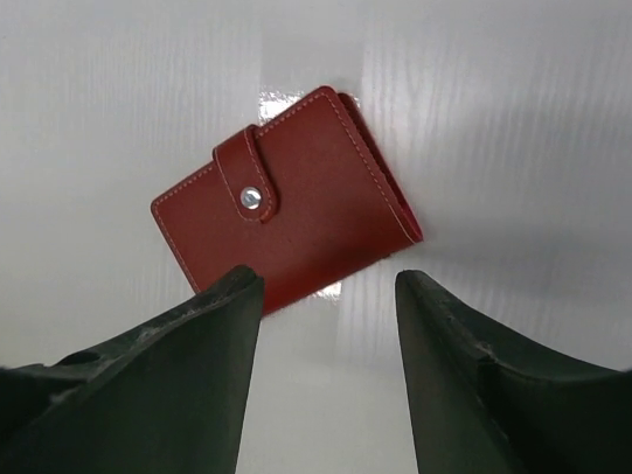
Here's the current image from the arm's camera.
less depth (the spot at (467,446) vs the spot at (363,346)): the spot at (467,446)
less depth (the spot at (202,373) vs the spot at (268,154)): the spot at (202,373)
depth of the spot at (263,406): 242 mm
